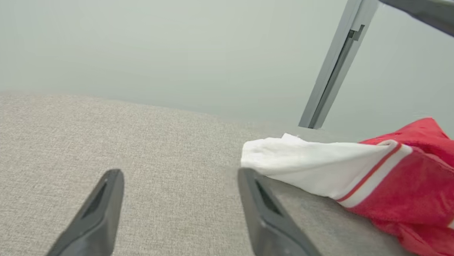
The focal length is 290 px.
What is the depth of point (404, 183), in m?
0.23
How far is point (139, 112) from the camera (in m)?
0.43
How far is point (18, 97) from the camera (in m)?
0.43
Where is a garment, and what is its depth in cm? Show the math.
Position in the image: (411, 190)
Edge pixels: (397, 238), (453, 140)
Size in the image = sqrt((453 - 397)^2 + (238 - 140)^2) = 113 px
True size: about 9.6 cm
Depth = focal length * true size / size in the image = 290 * 9.6 / 113 = 24.6 cm
